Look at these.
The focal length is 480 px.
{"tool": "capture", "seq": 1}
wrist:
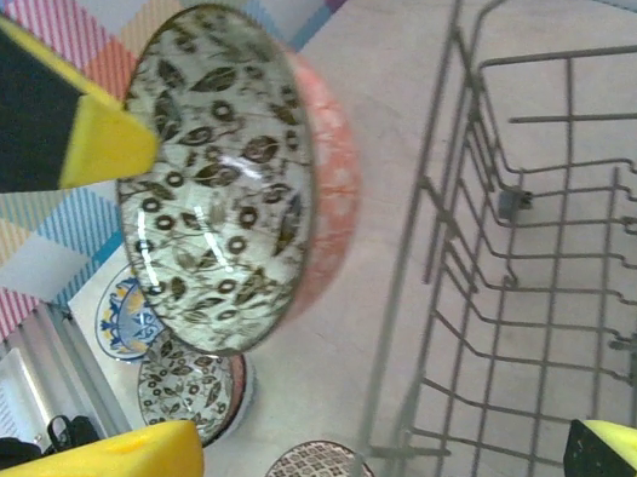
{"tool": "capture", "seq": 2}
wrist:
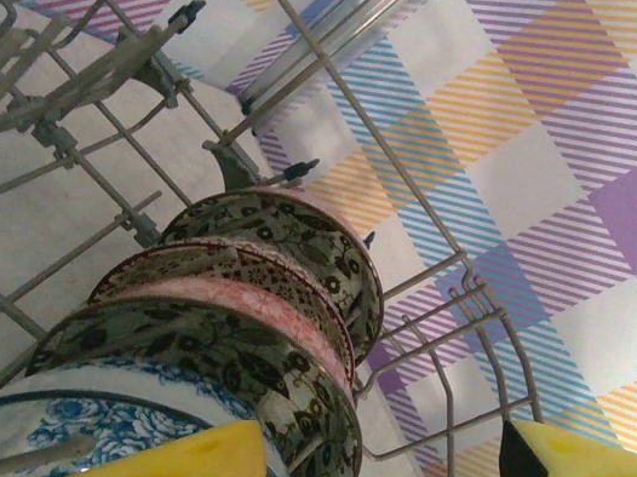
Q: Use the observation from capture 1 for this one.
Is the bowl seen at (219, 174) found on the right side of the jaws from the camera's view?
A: Nope
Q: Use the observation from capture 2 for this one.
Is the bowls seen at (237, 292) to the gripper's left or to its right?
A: The answer is left.
